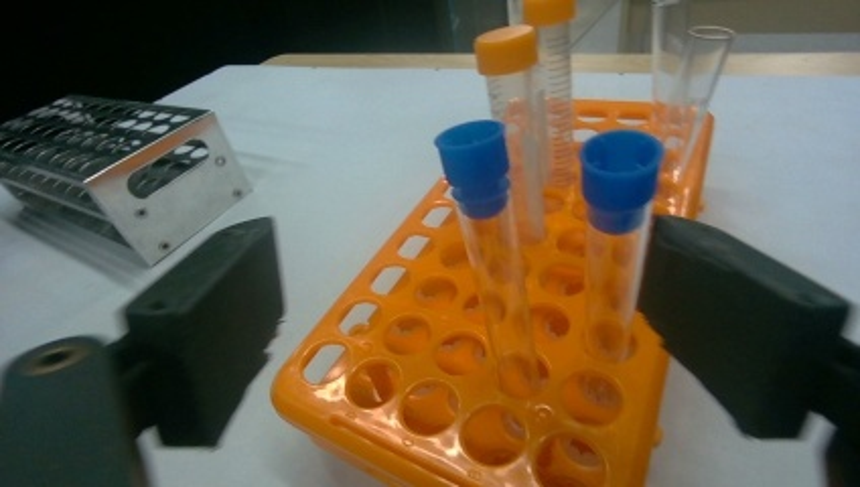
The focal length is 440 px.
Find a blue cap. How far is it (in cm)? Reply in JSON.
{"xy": [621, 153], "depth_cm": 9.4}
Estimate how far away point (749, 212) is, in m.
0.247
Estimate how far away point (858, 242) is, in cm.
21.8
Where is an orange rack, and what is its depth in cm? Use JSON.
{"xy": [384, 388], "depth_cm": 15.7}
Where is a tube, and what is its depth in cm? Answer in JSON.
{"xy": [469, 145], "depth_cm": 8.2}
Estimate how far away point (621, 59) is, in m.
0.485
